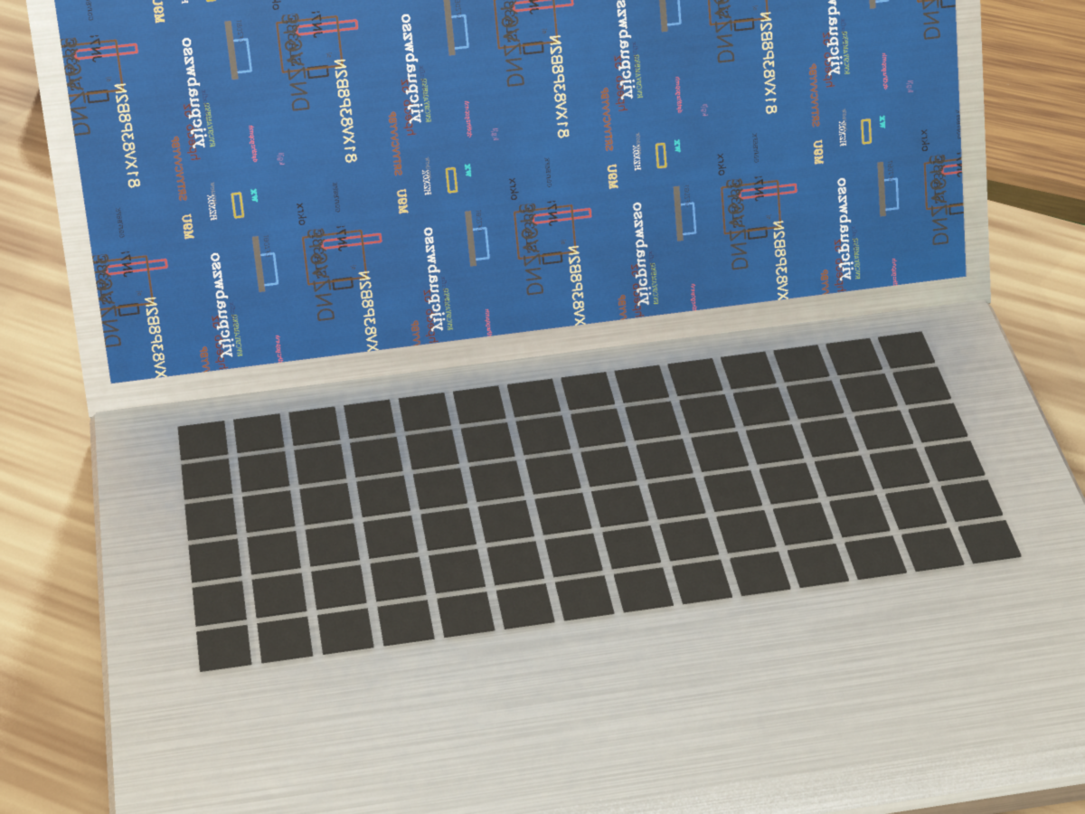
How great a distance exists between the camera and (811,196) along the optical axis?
2.739ft

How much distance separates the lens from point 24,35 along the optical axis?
100.9 centimetres

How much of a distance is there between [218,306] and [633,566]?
0.173m

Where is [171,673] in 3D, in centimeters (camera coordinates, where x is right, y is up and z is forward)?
(-11.4, -8.2, 73.1)

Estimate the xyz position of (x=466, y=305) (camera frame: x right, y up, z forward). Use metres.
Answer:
(-0.027, 0.035, 0.827)

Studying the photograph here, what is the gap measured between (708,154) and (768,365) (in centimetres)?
7.7

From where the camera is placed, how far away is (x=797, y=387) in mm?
821

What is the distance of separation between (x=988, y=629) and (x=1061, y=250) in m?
0.208

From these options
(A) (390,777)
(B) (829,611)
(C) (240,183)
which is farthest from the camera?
(C) (240,183)

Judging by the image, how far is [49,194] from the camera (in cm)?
92.8

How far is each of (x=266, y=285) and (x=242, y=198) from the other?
0.102 ft

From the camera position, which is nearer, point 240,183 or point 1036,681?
point 1036,681

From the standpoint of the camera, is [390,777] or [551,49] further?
[551,49]

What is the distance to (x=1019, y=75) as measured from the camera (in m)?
1.588

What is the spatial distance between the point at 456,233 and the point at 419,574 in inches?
5.07

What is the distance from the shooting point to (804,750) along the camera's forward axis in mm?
706

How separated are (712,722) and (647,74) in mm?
232

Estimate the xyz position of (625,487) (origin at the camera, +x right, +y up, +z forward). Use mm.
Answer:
(27, -26, 787)

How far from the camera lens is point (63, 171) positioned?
794 mm

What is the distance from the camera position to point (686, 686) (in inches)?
28.52

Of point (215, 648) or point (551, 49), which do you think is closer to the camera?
point (215, 648)

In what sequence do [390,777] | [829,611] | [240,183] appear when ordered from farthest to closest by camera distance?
[240,183] → [829,611] → [390,777]

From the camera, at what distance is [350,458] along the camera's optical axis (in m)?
0.800
